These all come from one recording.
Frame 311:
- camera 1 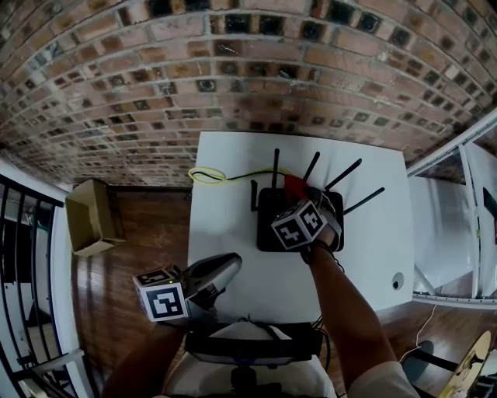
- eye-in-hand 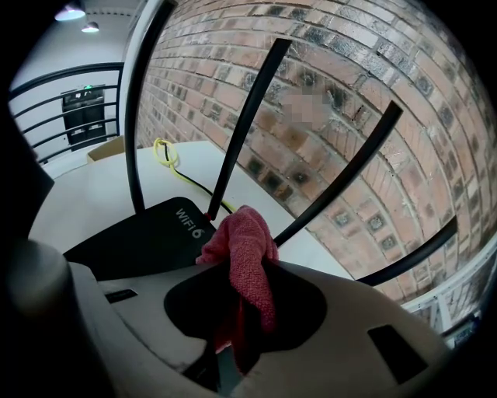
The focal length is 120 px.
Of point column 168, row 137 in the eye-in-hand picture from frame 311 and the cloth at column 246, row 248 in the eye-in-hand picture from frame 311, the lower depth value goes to the cloth at column 246, row 248 in the eye-in-hand picture from frame 311.
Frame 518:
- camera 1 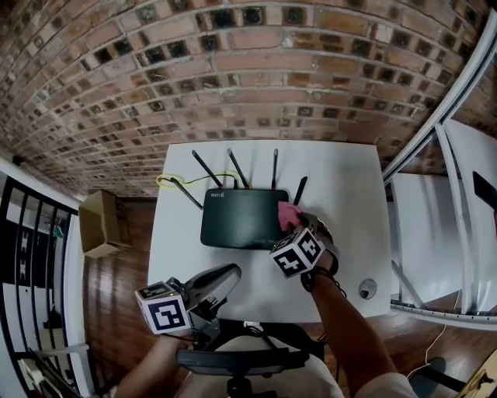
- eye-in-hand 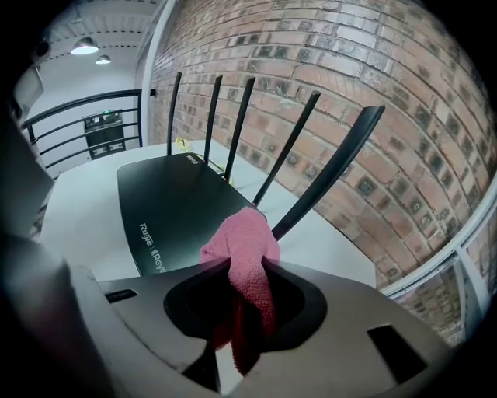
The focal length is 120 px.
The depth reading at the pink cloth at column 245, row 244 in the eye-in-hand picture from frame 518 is 10 cm.
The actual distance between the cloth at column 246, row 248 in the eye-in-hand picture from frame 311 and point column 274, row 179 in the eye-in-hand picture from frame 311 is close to 24 cm.
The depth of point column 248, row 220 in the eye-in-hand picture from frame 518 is 11 cm.
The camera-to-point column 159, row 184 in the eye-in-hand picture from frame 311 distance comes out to 18 cm.
